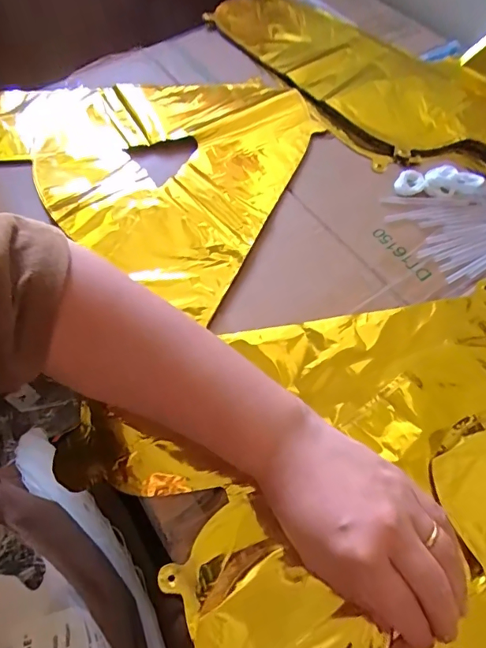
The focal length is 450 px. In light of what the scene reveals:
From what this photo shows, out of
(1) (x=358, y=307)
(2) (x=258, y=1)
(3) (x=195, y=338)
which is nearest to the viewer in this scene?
(3) (x=195, y=338)

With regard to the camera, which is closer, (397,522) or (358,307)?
(397,522)

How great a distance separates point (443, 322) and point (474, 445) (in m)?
0.10

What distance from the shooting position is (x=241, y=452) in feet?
0.90

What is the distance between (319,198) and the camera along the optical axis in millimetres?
428

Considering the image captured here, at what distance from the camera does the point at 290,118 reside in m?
0.48

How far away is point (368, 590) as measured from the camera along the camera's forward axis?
24.5 cm

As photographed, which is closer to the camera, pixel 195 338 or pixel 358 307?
pixel 195 338

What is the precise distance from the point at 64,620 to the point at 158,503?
0.10 metres

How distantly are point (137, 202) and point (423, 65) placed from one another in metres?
0.39

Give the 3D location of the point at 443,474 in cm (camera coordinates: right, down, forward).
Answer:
(13.2, 9.9, 30.1)

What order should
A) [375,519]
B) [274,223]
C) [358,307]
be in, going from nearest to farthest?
1. [375,519]
2. [358,307]
3. [274,223]

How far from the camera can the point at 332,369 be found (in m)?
0.35

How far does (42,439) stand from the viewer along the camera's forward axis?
519mm

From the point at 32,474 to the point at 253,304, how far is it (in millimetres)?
303

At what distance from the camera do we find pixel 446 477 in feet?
0.98

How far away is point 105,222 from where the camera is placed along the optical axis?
415mm

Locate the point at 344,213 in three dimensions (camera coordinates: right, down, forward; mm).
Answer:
(94, -103, 419)

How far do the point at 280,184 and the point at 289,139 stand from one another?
0.06 m

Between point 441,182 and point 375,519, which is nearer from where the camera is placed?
point 375,519

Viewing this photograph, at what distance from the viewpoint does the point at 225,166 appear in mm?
446

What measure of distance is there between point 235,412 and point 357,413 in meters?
0.11

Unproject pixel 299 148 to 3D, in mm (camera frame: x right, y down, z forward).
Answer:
(58, -181, 465)
